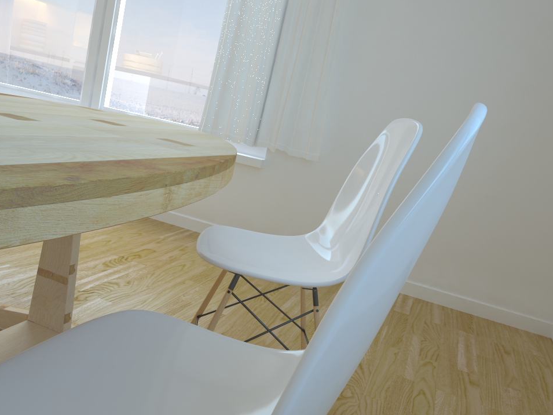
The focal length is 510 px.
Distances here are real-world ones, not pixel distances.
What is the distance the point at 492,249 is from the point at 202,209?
1.69m

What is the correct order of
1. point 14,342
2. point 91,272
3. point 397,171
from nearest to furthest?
point 397,171, point 14,342, point 91,272

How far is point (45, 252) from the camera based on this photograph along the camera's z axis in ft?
4.95

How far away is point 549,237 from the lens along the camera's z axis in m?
2.61

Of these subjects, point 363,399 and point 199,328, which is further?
point 363,399

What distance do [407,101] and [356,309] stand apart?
2.51 metres

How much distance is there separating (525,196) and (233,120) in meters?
1.62

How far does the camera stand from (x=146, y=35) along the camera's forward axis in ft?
10.9

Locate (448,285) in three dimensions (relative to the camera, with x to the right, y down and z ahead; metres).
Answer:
(0.92, 0.42, 2.80)

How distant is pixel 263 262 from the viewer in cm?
139

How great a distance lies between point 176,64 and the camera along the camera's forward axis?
3.28 metres

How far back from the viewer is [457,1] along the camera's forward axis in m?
2.61

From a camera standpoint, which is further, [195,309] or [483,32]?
[483,32]

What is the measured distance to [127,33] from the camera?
3.38m

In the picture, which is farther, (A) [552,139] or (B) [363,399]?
(A) [552,139]

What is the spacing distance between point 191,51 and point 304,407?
10.2 ft

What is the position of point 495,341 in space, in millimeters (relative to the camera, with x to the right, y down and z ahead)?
(1029, 623, 2460)

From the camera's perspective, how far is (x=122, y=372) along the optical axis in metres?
0.74

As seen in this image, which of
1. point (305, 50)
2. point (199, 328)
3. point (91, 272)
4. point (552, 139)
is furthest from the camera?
point (305, 50)

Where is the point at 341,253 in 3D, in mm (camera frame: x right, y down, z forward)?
(177, 125, 1414)

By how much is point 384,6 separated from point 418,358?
5.95 feet

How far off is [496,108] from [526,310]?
3.45 ft

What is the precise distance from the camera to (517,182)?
262 cm
